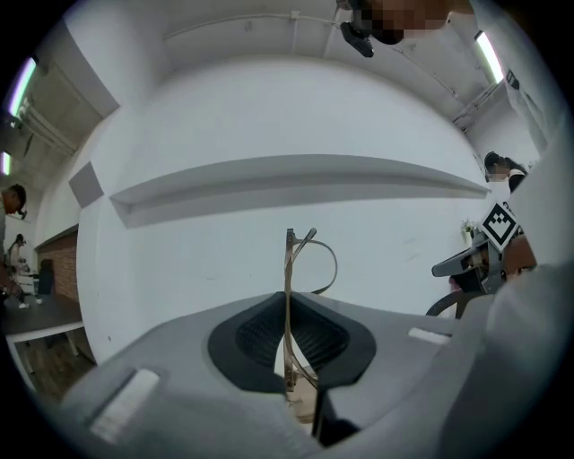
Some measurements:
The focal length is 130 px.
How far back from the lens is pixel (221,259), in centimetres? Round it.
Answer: Approx. 55 cm.
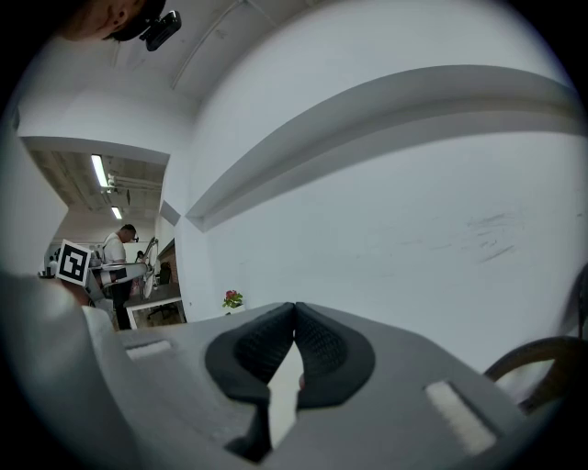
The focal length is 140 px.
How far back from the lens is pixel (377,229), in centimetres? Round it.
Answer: Approx. 40 cm.
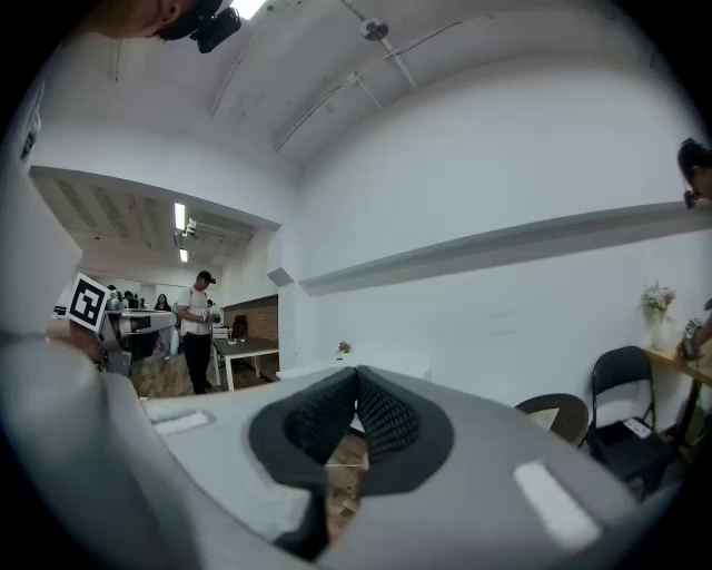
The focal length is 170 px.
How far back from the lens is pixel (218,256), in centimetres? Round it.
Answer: Approx. 483 cm.
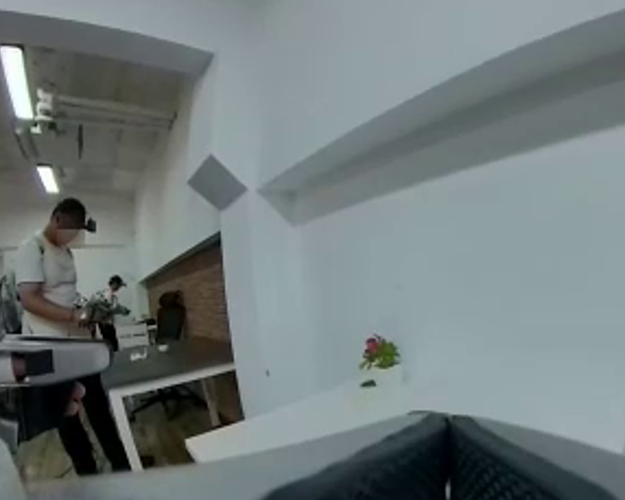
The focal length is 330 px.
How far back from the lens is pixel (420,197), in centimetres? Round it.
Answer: Approx. 90 cm.
